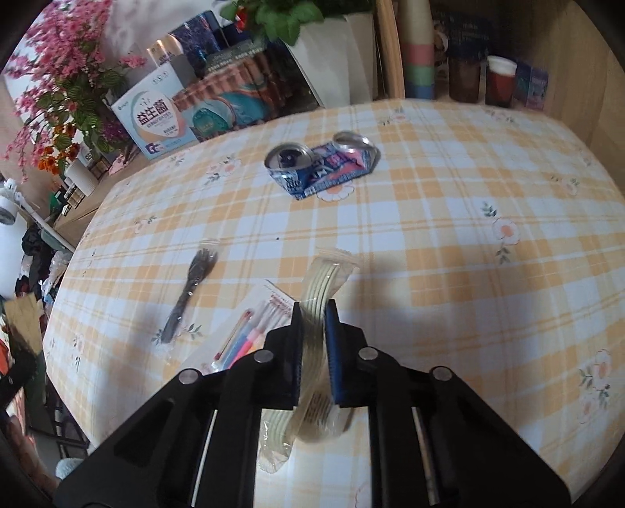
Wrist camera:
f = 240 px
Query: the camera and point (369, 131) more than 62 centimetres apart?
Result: No.
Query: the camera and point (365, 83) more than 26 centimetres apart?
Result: Yes.
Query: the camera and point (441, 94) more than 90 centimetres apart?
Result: No.
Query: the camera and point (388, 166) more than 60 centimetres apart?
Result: No.
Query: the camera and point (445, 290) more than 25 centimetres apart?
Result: No.
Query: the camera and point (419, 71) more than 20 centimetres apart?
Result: Yes.
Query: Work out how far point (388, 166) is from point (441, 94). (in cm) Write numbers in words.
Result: Thirty-four centimetres.
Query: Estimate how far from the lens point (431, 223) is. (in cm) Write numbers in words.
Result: Nineteen centimetres.
